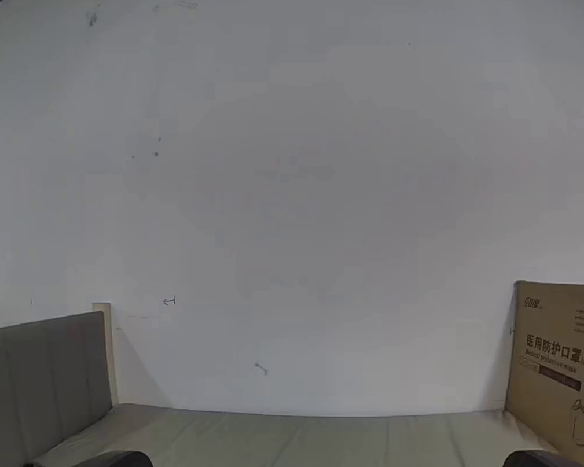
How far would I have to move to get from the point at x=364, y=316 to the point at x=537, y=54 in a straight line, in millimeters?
1484 millimeters
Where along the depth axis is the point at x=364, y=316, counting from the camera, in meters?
1.063 meters
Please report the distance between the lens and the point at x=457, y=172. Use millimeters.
1113 millimeters
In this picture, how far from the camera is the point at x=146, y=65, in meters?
1.278 meters
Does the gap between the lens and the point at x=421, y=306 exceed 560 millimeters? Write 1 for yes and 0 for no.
1
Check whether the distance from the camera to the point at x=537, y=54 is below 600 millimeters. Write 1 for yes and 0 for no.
0
